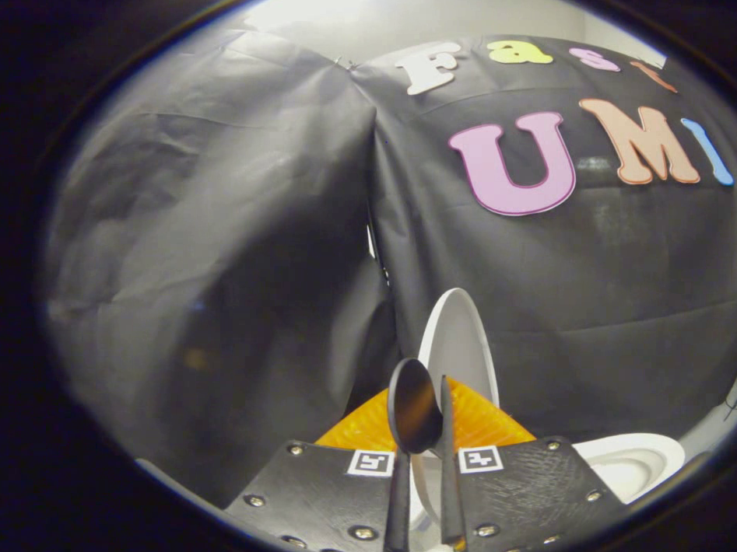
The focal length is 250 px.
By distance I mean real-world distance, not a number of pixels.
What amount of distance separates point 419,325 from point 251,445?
1.503 ft

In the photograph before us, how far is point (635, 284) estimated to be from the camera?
1.154 ft

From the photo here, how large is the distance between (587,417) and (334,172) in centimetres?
96.7

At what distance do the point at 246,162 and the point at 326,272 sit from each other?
30.8 centimetres

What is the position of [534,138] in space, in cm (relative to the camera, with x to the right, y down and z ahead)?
(40.9, -43.8, 47.7)

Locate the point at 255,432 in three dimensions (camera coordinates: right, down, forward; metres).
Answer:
(-0.194, 0.266, 0.295)

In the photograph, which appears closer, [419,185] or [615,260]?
[615,260]

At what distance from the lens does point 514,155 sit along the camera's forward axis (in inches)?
20.72

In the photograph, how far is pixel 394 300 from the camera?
0.585 meters

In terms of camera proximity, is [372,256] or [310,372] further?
[372,256]

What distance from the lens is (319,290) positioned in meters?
0.472

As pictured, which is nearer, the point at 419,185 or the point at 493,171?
the point at 493,171

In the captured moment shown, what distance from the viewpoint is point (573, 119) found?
0.390 metres

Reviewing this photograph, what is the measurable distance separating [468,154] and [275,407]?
0.811 meters

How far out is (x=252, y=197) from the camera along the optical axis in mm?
391

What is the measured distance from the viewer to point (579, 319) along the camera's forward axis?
1.457 ft

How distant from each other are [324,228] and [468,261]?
375 mm

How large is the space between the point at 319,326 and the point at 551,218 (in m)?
0.592

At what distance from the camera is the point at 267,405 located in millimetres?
326

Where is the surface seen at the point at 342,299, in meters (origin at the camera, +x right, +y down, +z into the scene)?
(-0.053, 0.054, 0.511)

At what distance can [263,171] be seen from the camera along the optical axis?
1.377 feet
